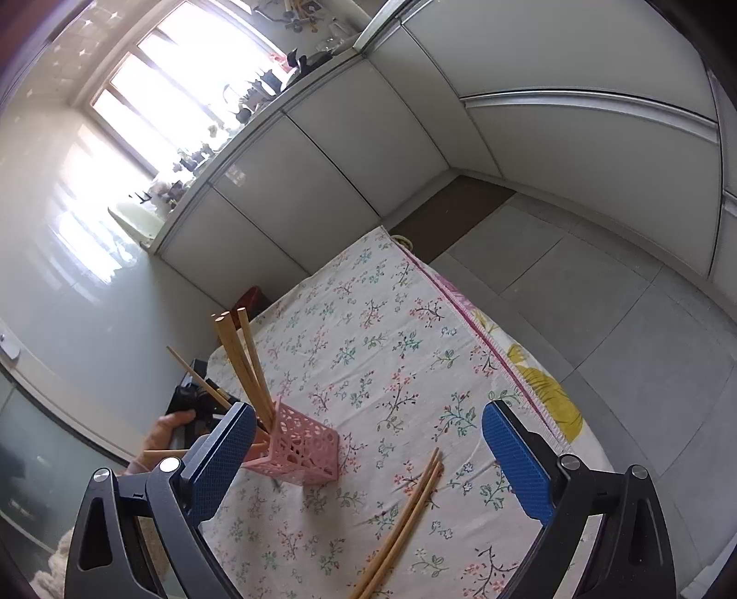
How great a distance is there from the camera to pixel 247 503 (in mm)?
360

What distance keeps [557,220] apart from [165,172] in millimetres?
1940

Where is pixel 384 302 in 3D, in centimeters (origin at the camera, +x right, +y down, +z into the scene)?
(2.2, -3.3, 43.2)

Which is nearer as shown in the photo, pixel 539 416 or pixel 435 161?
pixel 539 416

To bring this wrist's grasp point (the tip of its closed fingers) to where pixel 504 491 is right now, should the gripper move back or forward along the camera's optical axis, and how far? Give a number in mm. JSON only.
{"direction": "forward", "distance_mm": 54}

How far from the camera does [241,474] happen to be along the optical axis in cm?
41.1

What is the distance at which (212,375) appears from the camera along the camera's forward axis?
0.67m

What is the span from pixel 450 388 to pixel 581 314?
0.45 metres

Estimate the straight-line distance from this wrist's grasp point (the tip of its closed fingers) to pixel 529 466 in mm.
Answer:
77

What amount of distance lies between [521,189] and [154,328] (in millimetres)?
1330

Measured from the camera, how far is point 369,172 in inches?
40.68

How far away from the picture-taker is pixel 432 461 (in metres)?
0.24

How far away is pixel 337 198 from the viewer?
1066 mm

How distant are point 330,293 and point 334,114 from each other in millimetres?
801

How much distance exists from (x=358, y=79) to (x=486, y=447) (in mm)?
1196

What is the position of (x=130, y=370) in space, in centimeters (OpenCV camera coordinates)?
(-67.5, 13.0, 57.9)

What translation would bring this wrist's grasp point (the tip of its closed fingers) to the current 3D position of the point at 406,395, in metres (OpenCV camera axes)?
(0.039, 0.044, 0.181)

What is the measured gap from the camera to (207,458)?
7.2 centimetres

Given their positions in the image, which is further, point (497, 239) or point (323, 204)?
point (323, 204)

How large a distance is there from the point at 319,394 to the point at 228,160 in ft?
3.17

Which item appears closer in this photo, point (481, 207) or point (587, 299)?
point (587, 299)

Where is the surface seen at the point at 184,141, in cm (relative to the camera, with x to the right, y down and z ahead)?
(-111.1, -109.5, 116.1)

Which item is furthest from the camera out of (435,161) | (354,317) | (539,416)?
(435,161)

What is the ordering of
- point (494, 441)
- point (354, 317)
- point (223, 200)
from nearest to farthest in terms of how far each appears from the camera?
point (494, 441) < point (354, 317) < point (223, 200)

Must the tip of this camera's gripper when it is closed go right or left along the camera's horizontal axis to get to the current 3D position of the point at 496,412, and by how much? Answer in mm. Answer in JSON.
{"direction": "right", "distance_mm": 46}

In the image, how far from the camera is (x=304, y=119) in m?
0.84

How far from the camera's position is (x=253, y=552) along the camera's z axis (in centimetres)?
28.9
